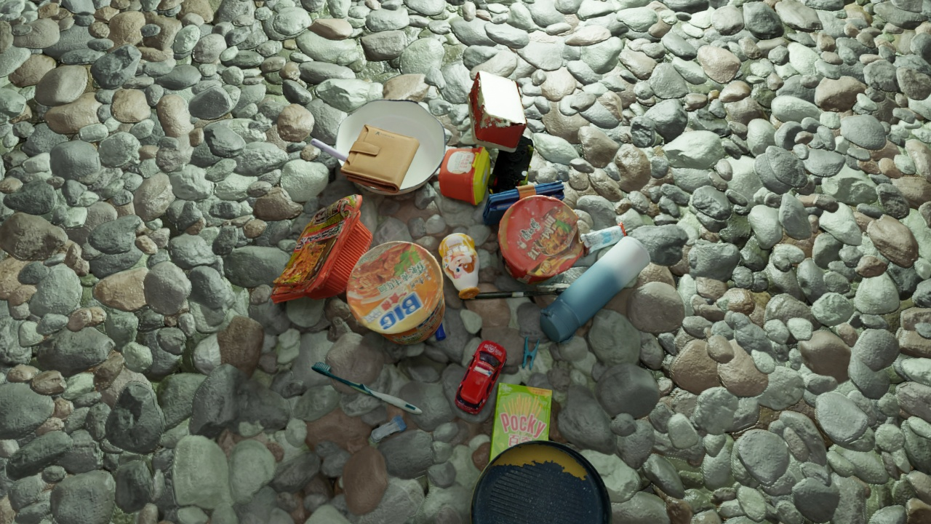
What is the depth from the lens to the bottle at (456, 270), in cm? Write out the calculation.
Edge pixels: (453, 233), (468, 299)
Physical size across the line of sight: about 11.3 cm
Size in pixels = sqrt((468 - 453)^2 + (299 - 233)^2) = 68 px
Focal length: about 670 px
Depth = focal length * physical size / size in pixels = 670 * 11.3 / 68 = 111.3 cm
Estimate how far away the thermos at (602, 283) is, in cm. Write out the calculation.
Edge pixels: (545, 335), (643, 244)
Physical size across the line of sight: about 22.2 cm
Size in pixels = sqrt((643 - 545)^2 + (335 - 244)^2) = 134 px
Depth = focal length * physical size / size in pixels = 670 * 22.2 / 134 = 111.0 cm
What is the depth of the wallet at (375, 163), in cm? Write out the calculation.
Edge pixels: (391, 132), (367, 186)
Physical size across the line of sight: about 10.4 cm
Size in pixels = sqrt((391 - 367)^2 + (186 - 132)^2) = 59 px
Depth = focal length * physical size / size in pixels = 670 * 10.4 / 59 = 118.1 cm
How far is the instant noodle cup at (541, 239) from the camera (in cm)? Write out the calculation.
Edge pixels: (536, 194), (536, 283)
Physical size across the line of sight: about 14.8 cm
Size in pixels = 283 - 194 = 89 px
Depth = focal length * physical size / size in pixels = 670 * 14.8 / 89 = 111.4 cm
